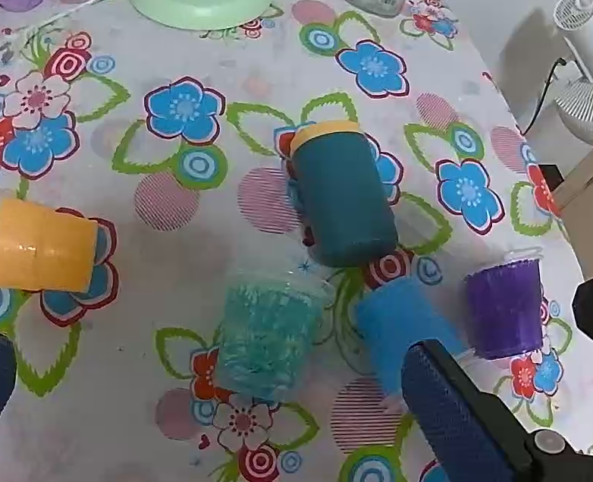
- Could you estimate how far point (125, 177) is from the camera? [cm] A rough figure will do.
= 37
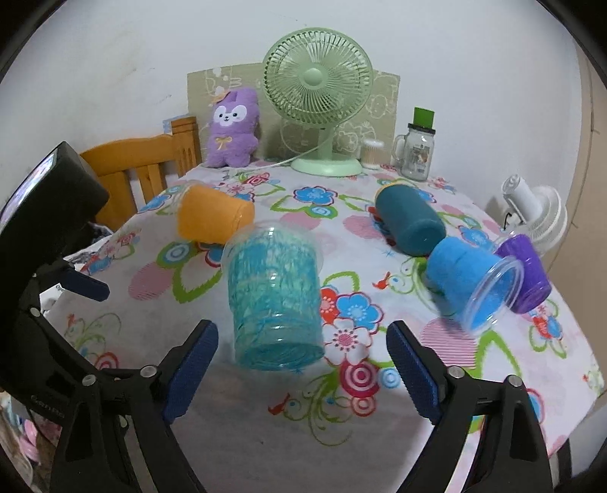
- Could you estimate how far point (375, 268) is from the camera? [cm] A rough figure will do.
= 24
